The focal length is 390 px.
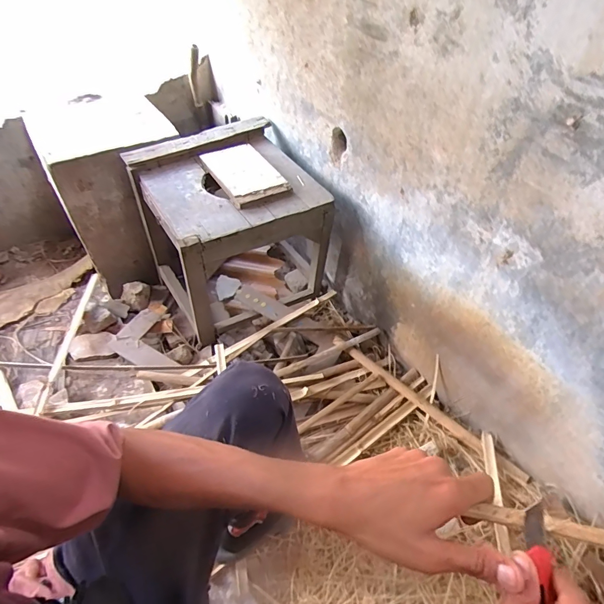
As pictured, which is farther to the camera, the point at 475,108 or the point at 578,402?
the point at 578,402

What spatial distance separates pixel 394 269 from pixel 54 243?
123.0cm

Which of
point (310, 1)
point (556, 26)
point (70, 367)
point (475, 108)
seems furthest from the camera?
point (70, 367)

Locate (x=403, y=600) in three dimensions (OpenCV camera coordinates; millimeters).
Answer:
(205, 599, 790)

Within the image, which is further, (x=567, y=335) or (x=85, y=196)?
(x=85, y=196)

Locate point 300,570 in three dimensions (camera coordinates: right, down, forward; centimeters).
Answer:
(-0.4, 56.6, 83.0)

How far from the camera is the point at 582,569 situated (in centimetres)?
80.5

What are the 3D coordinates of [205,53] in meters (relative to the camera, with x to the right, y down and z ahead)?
(-0.384, -0.990, 1.568)

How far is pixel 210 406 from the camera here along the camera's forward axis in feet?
1.578

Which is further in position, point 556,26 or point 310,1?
point 310,1

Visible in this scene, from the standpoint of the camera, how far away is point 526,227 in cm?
69.5

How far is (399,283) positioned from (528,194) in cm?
42.1

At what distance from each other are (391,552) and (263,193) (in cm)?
87.4

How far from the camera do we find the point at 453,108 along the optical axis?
0.707 metres

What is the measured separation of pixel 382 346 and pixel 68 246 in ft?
3.897

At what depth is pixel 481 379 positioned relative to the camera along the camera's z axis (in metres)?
0.933

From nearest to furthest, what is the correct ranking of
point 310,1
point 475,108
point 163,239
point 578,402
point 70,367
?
point 475,108 → point 578,402 → point 310,1 → point 70,367 → point 163,239

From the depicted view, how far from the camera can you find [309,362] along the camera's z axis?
1.129 m

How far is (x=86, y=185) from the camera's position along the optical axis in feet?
3.656

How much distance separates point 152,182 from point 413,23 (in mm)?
709

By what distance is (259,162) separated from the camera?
1090 mm

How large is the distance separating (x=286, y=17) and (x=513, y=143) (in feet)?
2.267

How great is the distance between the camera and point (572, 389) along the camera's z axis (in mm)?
755
